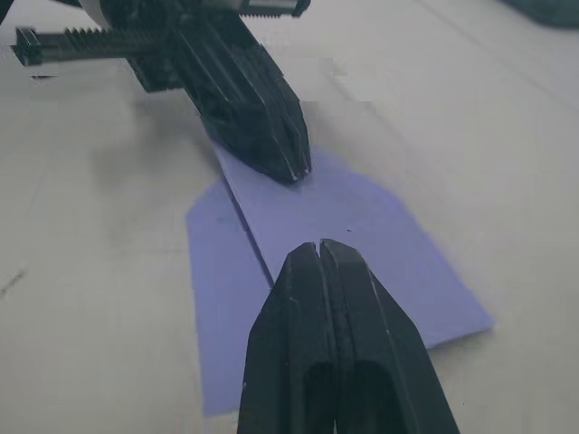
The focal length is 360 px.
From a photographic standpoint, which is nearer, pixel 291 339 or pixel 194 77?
pixel 291 339

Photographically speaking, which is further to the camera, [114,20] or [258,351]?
[114,20]

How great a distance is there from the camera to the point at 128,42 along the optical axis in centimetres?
14.0

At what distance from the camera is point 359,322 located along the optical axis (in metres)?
0.063

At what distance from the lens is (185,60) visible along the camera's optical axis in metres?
0.145

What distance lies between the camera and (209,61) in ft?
0.465

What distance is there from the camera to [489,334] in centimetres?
12.3

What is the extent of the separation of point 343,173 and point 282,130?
1.56 inches

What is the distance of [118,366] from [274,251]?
0.205ft

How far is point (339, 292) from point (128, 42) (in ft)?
0.433

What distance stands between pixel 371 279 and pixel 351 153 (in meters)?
0.119

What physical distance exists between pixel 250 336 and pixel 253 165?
9.5cm

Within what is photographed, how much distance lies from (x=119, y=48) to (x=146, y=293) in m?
0.096

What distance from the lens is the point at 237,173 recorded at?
0.489 ft

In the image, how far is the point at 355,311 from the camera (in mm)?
65

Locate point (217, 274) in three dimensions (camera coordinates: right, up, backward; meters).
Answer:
(-0.026, -0.021, -0.126)

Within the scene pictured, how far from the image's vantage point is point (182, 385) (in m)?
0.109

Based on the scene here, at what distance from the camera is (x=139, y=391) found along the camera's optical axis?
10.8 centimetres

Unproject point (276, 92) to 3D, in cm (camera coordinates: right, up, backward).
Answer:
(-0.5, 5.0, -14.3)

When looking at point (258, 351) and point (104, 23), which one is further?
point (104, 23)

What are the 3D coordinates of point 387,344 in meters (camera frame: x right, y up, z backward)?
(0.017, -0.022, -0.060)
